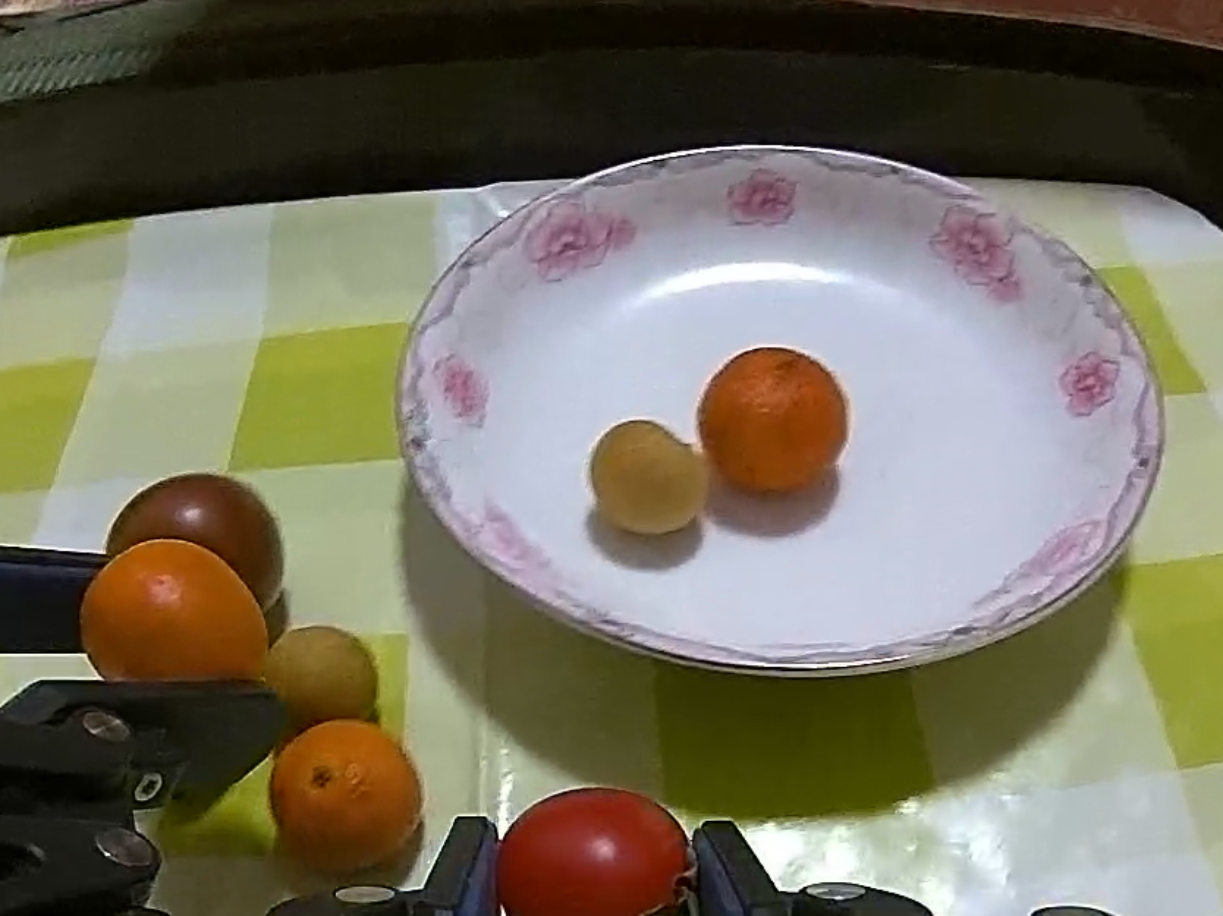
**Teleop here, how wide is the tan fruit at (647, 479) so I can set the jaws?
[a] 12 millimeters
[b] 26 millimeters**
b

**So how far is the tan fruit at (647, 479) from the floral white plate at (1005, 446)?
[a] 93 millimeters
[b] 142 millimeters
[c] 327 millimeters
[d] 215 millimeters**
a

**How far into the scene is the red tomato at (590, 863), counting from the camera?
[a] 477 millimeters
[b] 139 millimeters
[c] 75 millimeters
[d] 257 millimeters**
b

